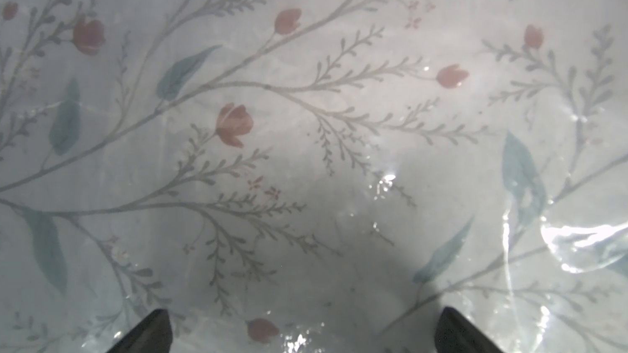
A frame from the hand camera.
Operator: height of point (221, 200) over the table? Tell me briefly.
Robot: Relative to the table, the height of point (221, 200) is 0 mm.
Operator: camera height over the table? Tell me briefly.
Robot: The camera is 103 mm above the table.
